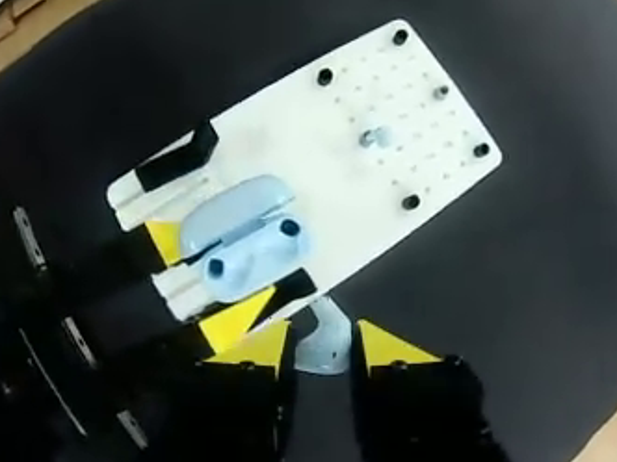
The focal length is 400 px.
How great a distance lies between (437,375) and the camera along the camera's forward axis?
0.293 feet

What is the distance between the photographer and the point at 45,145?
0.287m

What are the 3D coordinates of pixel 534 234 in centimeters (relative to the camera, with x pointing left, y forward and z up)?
(-20.3, 31.5, -0.8)

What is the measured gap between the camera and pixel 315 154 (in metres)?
0.298

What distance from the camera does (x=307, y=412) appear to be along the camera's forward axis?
0.291m

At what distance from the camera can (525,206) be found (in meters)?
0.316

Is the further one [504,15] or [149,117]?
[504,15]

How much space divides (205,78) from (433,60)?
0.655ft

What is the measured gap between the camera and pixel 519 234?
0.314 metres

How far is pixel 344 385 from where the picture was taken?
0.295m

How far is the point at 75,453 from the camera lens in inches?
10.68

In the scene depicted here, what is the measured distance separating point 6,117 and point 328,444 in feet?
1.353

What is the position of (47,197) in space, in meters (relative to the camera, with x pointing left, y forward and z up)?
(0.226, 0.285, 0.022)

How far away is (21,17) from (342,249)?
149.6 centimetres

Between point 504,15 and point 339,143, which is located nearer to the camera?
point 339,143

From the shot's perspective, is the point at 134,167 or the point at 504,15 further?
the point at 504,15

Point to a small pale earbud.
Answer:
(320, 355)

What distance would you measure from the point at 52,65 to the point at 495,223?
1.416ft
